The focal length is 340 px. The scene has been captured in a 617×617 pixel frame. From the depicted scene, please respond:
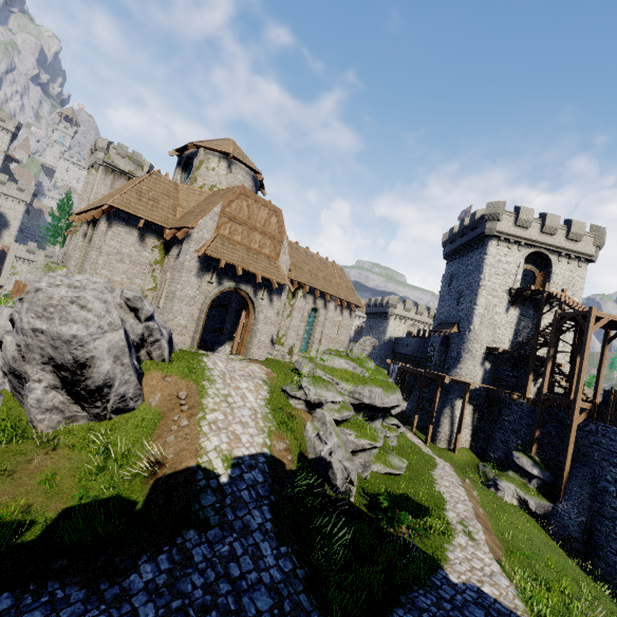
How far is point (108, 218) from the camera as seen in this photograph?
17322 millimetres

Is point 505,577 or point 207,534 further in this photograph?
point 505,577

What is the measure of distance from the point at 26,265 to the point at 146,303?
77.2m

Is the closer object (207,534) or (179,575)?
(179,575)

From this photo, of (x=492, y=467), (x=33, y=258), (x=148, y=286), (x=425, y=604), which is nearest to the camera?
(x=425, y=604)

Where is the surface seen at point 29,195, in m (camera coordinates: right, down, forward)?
(-59.72, -24.10, 73.92)

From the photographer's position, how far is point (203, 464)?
33.8 feet

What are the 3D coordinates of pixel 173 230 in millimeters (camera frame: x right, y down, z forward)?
(-7187, -4159, 18273)

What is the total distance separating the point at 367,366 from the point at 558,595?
1521 centimetres

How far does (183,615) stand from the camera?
6.54 meters

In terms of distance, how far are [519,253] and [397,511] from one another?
28.4 m

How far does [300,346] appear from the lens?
27.0 m

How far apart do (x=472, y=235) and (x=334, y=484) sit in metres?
30.1

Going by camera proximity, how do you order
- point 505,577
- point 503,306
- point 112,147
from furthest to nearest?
point 112,147 > point 503,306 > point 505,577

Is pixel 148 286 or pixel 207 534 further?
pixel 148 286

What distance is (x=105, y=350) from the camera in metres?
11.5

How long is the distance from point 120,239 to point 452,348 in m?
30.1

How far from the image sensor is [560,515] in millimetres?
19628

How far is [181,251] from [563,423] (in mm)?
26557

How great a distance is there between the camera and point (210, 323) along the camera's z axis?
90.2 ft

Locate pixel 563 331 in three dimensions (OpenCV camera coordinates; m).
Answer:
(19.54, 1.74, 25.32)

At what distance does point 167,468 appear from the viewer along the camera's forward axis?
1022 centimetres

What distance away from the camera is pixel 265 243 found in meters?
19.9
